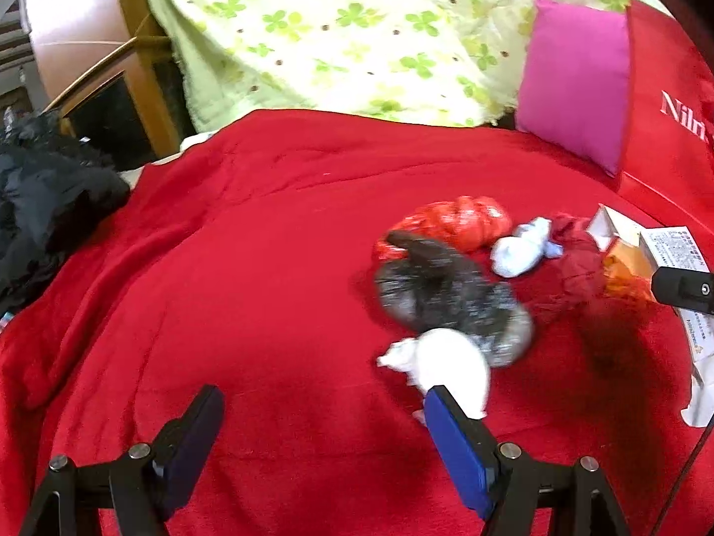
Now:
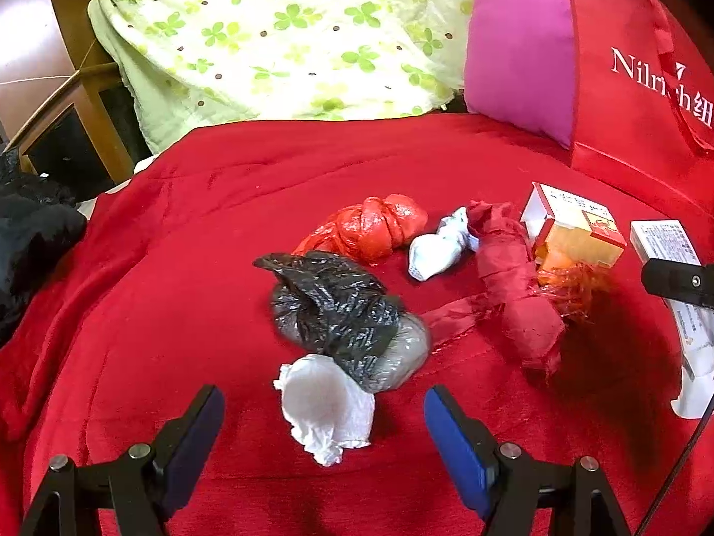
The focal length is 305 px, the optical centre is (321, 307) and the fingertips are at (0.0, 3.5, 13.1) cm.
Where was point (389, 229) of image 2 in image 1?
[482, 227]
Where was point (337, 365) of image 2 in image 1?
[467, 339]
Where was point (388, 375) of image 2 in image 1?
[507, 351]
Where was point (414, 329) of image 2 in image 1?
[525, 314]
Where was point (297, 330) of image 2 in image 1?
[412, 307]
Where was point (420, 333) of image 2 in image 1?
[529, 319]
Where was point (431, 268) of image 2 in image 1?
[519, 266]
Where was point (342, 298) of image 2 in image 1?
[463, 279]
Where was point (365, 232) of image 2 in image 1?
[461, 227]
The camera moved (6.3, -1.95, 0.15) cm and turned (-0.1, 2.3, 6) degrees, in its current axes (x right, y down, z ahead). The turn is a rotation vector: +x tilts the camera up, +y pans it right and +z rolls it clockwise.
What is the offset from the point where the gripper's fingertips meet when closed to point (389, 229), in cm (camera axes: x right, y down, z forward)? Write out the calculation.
In image 1: (482, 227)
Lens distortion: too large to triangulate
Estimated depth ~ 22.2 cm
Right of the camera ~ 5.2 cm
Down from the camera ~ -5.8 cm
From the fingertips = (right, down, depth) - fingertips = (5.2, -5.8, 22.2) - (0.0, 3.5, 13.1) = (5.2, -9.3, 9.1) cm
Between the fingers? no
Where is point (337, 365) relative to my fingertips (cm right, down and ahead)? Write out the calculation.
In image 1: (467, 339)
Lens distortion: too large to triangulate
Estimated depth ~ 14.5 cm
Right of the camera = (x - centre x) * depth / focal length = (337 - 321) * 14.5 / 305 = 0.8 cm
Down from the camera = (y - centre y) * depth / focal length = (365 - 307) * 14.5 / 305 = 2.8 cm
From the fingertips = (right, down, depth) - fingertips = (0.8, 2.8, 14.5) - (0.0, 3.5, 13.1) = (0.8, -0.7, 1.4) cm
Between the fingers? no
